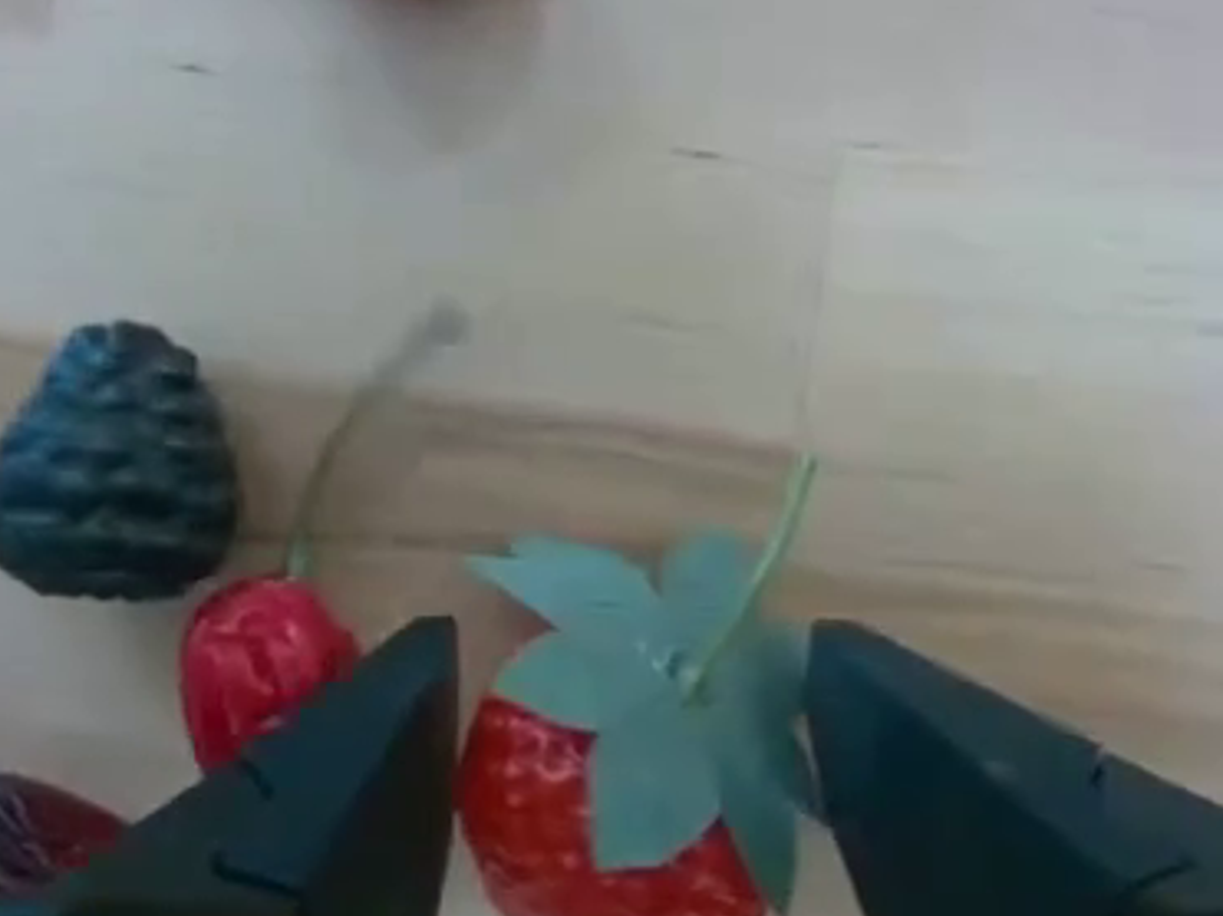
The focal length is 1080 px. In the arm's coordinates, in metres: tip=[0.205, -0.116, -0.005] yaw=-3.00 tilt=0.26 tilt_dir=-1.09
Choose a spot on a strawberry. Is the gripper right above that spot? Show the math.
Strawberry: pixel (614, 799)
Spot straight below the gripper: (666, 668)
Gap right in the image: about -0.006 m
Gap up in the image: about -0.011 m
Image right, in the arm's axes = (cos(yaw), sin(yaw)) = (cos(-3.00), sin(-3.00)) = (-0.990, -0.141)
Image up, in the arm's axes = (-sin(yaw), cos(yaw)) = (0.141, -0.990)
Move = gap right * image right + gap up * image up = -0.006 * (-0.990, -0.141) + (-0.011) * (0.141, -0.990) = (0.004, 0.012) m
New position = tip + move = (0.205, -0.116) + (0.004, 0.012) = (0.209, -0.104) m
Distance to move = sqrt(0.004^2 + 0.012^2) = 0.013 m
Lined up (within 0.02 m)? 0.013 < 0.02, so yes
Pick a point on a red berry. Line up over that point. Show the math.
Red berry: pixel (265, 667)
Spot straight below the gripper: (666, 668)
Gap right in the image: about -0.039 m
Gap up in the image: about 0.002 m
Image right, in the arm's axes = (cos(yaw), sin(yaw)) = (cos(-3.00), sin(-3.00)) = (-0.990, -0.141)
Image up, in the arm's axes = (-sin(yaw), cos(yaw)) = (0.141, -0.990)
Move = gap right * image right + gap up * image up = -0.039 * (-0.990, -0.141) + 0.002 * (0.141, -0.990) = (0.039, 0.004) m
New position = tip + move = (0.205, -0.116) + (0.039, 0.004) = (0.244, -0.112) m
Distance to move = sqrt(0.039^2 + 0.004^2) = 0.039 m
Lined up before the move (within 0.02 m)? 0.039 >= 0.02, so no
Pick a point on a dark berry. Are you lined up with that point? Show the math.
Dark berry: pixel (117, 459)
Spot straight below the gripper: (666, 668)
Gap right in the image: about -0.052 m
Gap up in the image: about 0.022 m
Image right, in the arm's axes = (cos(yaw), sin(yaw)) = (cos(-3.00), sin(-3.00)) = (-0.990, -0.141)
Image up, in the arm's axes = (-sin(yaw), cos(yaw)) = (0.141, -0.990)
Move = gap right * image right + gap up * image up = -0.052 * (-0.990, -0.141) + 0.022 * (0.141, -0.990) = (0.055, -0.014) m
New position = tip + move = (0.205, -0.116) + (0.055, -0.014) = (0.260, -0.130) m
Distance to move = sqrt(0.055^2 + (-0.014)^2) = 0.057 m
Lined up (within 0.02 m)? 0.057 >= 0.02, so no
